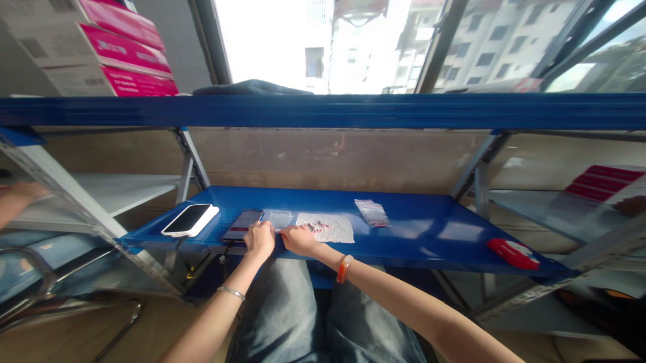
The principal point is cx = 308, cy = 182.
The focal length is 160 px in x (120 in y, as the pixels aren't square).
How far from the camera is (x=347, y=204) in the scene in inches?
25.06

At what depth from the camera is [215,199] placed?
701 millimetres

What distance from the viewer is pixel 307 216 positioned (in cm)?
53.5

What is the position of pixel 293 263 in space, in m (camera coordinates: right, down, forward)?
(-0.041, 0.293, 0.440)

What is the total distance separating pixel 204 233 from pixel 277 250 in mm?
231

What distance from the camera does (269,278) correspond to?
402 mm

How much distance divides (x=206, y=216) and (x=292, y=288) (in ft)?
1.161

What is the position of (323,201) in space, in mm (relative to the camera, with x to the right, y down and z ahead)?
(63, 103, 675)

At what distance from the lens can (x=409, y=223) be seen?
0.723 metres

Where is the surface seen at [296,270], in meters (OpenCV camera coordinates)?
(-0.031, 0.310, 0.425)

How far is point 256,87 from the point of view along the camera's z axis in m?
0.229

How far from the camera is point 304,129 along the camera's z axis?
76.5 centimetres

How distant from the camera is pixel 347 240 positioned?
17.22 inches

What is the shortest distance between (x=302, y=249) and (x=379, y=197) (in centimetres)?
51.5

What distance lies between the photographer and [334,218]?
530 millimetres
